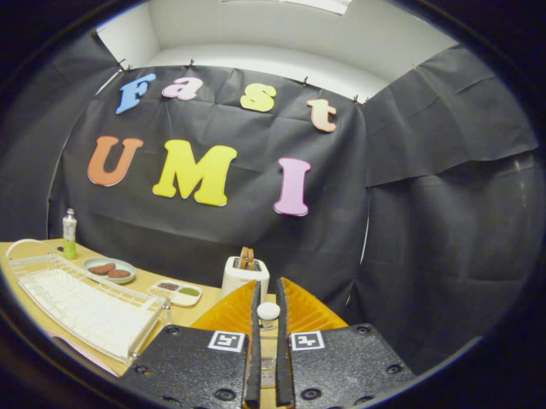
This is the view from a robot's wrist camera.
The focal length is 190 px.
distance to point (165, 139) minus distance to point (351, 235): -0.13 m.
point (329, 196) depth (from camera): 0.93 m.
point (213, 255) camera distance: 0.74 m.
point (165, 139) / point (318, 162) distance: 0.77 m.
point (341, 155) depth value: 0.98 m.
